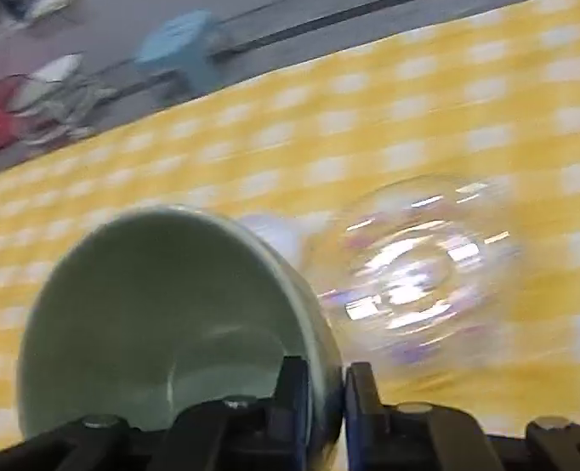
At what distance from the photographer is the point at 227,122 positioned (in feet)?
2.086

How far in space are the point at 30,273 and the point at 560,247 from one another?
521 mm

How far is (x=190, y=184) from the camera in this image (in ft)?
1.944

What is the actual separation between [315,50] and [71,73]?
2.553 ft

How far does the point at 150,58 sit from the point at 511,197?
1410 millimetres

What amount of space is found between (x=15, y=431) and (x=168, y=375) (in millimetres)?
367

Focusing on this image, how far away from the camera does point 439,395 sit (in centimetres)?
33.5

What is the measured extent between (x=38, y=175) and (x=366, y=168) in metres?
0.493

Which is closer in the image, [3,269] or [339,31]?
[3,269]

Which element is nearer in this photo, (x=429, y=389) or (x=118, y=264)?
(x=118, y=264)

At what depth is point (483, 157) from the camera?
1.428 ft

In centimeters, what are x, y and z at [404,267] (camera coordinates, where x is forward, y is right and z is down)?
(40.3, 7.3, 2.0)

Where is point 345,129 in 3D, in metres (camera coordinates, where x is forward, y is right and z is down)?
(0.533, 0.047, -0.089)

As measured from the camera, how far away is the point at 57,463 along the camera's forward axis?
0.272 ft

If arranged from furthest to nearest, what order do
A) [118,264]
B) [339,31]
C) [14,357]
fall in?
[339,31] > [14,357] > [118,264]

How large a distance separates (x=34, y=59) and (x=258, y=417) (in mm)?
2401

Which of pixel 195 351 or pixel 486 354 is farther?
pixel 486 354

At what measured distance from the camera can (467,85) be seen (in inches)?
19.61

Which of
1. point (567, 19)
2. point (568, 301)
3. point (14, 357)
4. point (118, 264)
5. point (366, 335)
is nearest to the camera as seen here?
point (118, 264)

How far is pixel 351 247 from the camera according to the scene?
1.430 ft

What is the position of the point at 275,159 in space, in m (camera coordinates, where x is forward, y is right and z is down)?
(0.552, -0.012, -0.066)

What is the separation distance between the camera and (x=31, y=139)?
1.901m

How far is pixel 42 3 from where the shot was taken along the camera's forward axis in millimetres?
2109
